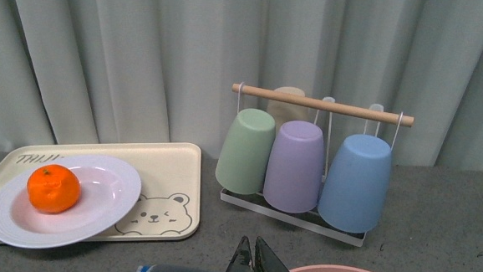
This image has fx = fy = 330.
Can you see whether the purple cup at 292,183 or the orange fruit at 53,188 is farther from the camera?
the orange fruit
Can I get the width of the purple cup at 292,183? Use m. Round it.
0.07m
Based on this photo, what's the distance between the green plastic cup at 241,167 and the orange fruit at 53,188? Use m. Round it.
0.28m
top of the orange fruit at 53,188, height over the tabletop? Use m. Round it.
0.07m
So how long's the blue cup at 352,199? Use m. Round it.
0.12m
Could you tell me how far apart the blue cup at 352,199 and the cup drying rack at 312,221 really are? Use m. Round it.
0.10m
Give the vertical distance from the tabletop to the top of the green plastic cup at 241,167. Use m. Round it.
0.16m
